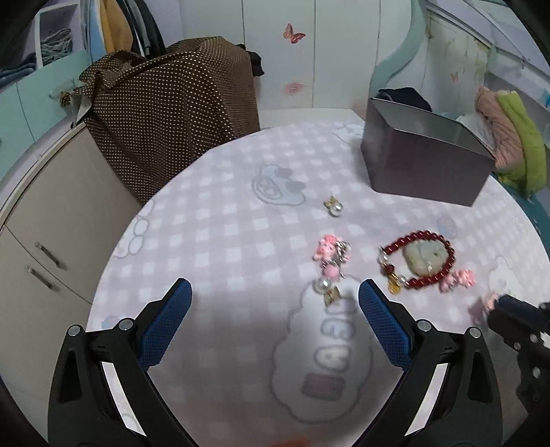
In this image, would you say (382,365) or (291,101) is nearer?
(382,365)

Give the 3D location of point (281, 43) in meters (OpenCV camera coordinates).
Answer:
(0.034, -0.999, 0.871)

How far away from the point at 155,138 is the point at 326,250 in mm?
628

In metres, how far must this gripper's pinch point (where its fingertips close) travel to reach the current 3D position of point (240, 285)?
0.025

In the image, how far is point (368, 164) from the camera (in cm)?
20.7

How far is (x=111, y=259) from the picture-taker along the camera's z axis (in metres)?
0.150

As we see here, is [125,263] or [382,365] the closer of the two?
[382,365]

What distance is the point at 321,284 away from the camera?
132 millimetres

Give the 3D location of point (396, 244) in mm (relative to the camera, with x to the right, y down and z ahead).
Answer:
(92, 18, 141)

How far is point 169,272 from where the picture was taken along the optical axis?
0.465ft

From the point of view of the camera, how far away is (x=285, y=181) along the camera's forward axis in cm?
20.4

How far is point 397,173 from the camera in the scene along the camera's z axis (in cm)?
16.6

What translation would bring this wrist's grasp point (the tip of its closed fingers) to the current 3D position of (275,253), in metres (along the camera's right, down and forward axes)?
(0.000, -0.012, 0.019)

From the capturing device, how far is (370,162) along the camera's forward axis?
19.9cm

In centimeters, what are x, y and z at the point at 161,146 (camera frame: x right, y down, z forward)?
(-35.6, -23.2, 55.8)

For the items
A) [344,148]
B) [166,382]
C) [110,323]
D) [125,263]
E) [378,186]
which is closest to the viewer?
[166,382]

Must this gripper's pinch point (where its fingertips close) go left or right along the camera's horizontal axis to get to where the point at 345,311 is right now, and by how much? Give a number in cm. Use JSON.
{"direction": "right", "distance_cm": 4.4}

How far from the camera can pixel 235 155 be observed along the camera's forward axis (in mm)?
240

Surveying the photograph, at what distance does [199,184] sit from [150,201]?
5.9cm

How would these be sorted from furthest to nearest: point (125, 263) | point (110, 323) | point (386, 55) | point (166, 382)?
1. point (386, 55)
2. point (125, 263)
3. point (110, 323)
4. point (166, 382)

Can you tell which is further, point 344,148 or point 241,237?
point 344,148

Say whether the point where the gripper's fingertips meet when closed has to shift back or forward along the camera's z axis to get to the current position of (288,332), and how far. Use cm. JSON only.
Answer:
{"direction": "back", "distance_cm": 1.8}

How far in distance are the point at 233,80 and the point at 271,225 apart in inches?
24.33

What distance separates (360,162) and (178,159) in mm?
548

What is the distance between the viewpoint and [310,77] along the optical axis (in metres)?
1.038

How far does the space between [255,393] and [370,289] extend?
0.282ft

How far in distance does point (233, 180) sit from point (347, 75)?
126.2 centimetres
